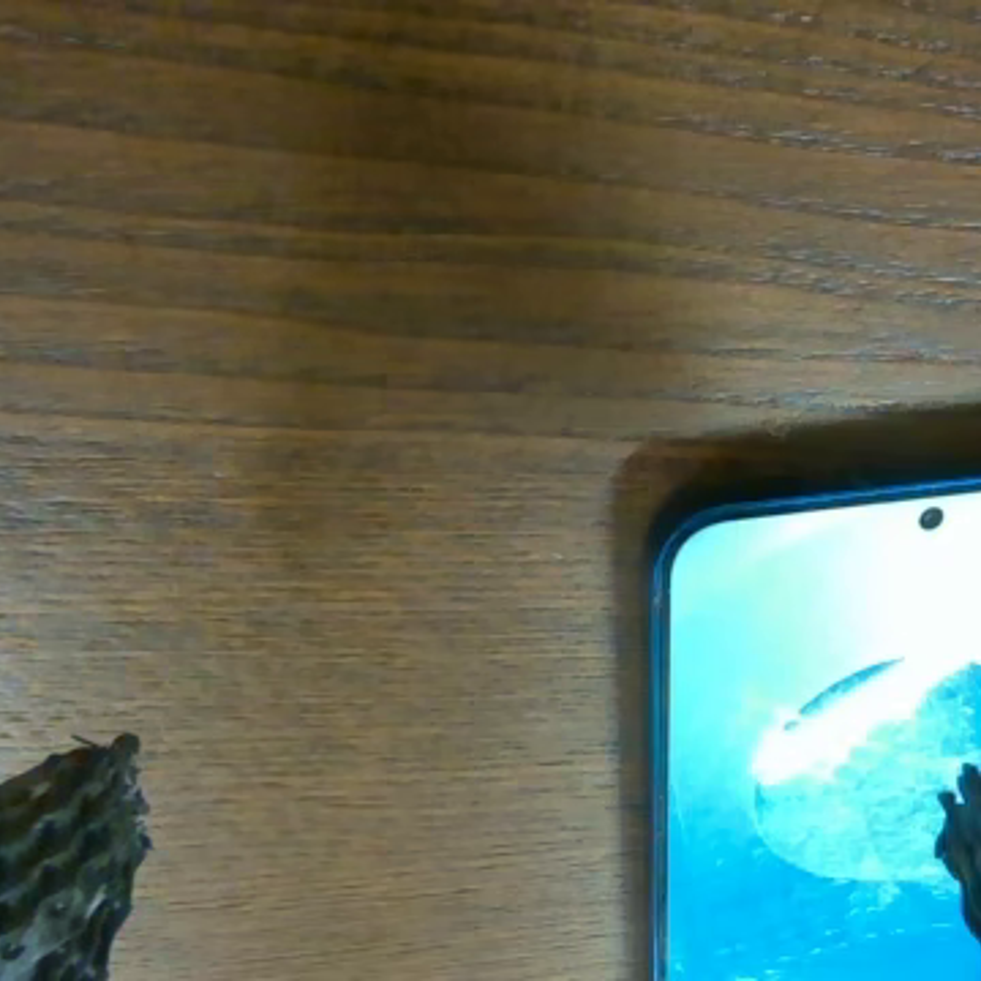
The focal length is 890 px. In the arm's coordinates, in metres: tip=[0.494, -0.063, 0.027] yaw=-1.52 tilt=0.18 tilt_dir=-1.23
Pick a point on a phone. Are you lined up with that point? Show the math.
Phone: at (903, 625)
Spot straight below the gripper: (516, 637)
Gap right in the image ≈ 0.054 m
Gap up in the image ≈ 0.002 m
Image right, in the arm's axes = (cos(yaw), sin(yaw)) = (cos(-1.52), sin(-1.52)) = (0.051, -0.999)
Image up, in the arm's axes = (-sin(yaw), cos(yaw)) = (0.999, 0.051)
Move = gap right × image right + gap up × image up = 0.054 × (0.051, -0.999) + 0.002 × (0.999, 0.051) = (0.005, -0.054) m
New position = tip + move = (0.494, -0.063) + (0.005, -0.054) = (0.499, -0.117) m
Distance to move = √(0.005² + (-0.054)²) = 0.054 m
Lined up (within 0.02 m)? 0.054 ≥ 0.02, so no
